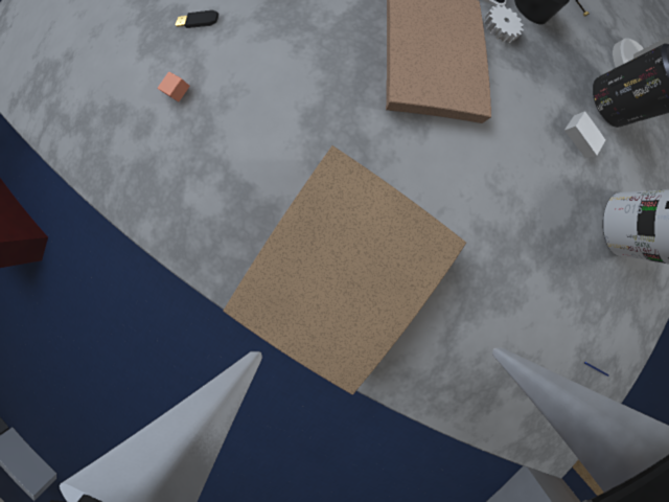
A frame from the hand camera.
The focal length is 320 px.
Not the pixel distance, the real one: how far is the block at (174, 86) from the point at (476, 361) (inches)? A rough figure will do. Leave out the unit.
16
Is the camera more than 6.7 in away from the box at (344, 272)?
yes
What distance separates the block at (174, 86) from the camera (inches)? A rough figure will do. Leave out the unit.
10
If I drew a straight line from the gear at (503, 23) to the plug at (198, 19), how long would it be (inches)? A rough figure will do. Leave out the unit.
12
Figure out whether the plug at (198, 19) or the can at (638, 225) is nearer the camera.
can
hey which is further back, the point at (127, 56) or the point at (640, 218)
point at (127, 56)
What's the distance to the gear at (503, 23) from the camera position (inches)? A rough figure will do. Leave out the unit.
9
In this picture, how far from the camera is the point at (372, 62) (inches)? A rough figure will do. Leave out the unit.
10
